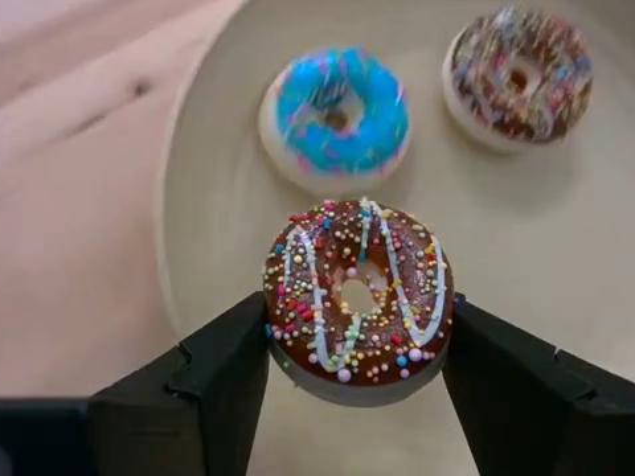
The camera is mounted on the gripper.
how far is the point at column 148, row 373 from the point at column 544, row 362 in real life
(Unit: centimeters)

Best guess: 6.2 cm.

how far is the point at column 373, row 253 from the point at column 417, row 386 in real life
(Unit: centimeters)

Best guess: 3.0 cm.

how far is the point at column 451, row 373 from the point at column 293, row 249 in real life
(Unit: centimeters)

Best guess: 4.5 cm.

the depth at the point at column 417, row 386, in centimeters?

Roughly 8.3 cm.

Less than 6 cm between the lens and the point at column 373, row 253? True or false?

False

